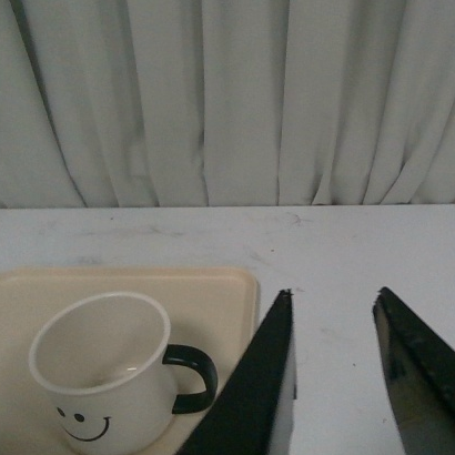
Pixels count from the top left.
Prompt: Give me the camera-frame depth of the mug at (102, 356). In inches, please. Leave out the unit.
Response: 14.3

